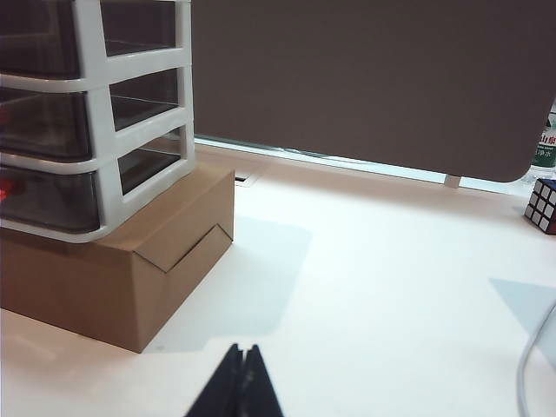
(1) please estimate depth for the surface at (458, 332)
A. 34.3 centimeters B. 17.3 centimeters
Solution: A. 34.3 centimeters
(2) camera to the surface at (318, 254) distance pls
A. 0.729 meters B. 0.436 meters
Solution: B. 0.436 meters
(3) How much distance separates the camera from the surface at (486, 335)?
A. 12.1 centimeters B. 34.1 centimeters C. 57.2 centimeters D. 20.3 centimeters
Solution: B. 34.1 centimeters
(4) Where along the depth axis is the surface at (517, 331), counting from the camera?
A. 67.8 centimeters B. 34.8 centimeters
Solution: B. 34.8 centimeters
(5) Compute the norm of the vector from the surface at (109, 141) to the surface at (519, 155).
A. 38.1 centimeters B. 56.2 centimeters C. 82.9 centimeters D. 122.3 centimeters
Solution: B. 56.2 centimeters
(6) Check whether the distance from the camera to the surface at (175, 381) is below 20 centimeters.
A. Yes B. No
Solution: B. No
